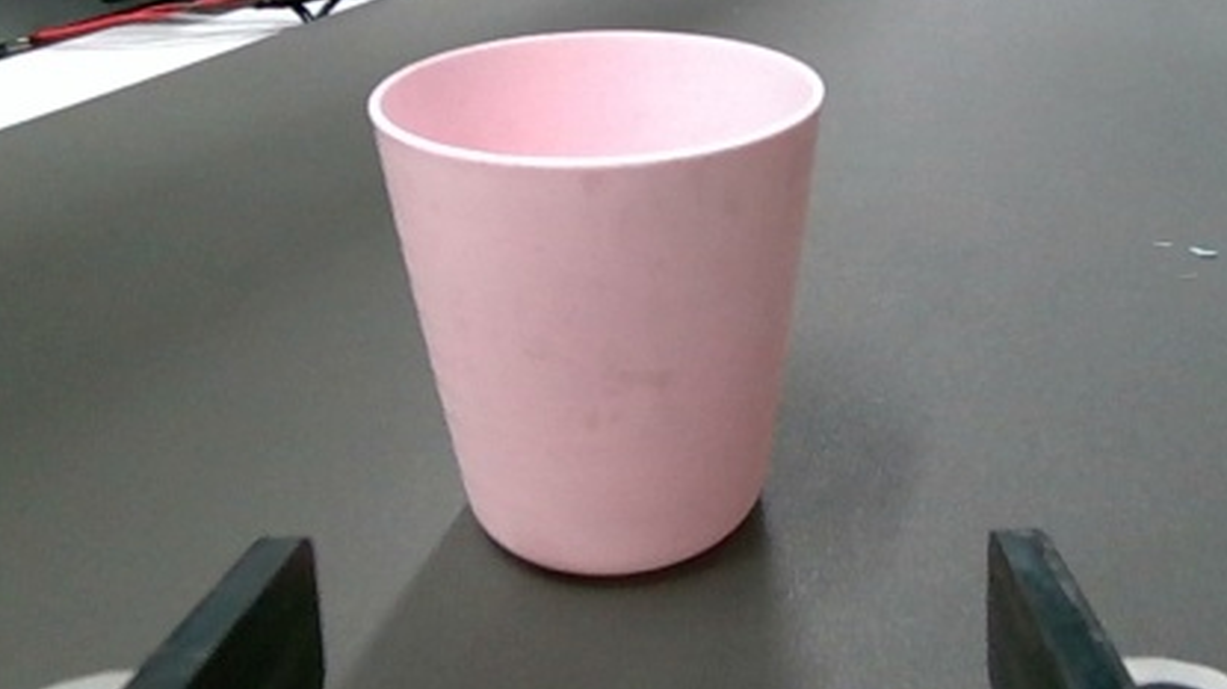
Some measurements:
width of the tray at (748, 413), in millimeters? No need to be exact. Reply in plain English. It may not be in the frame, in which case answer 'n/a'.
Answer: n/a
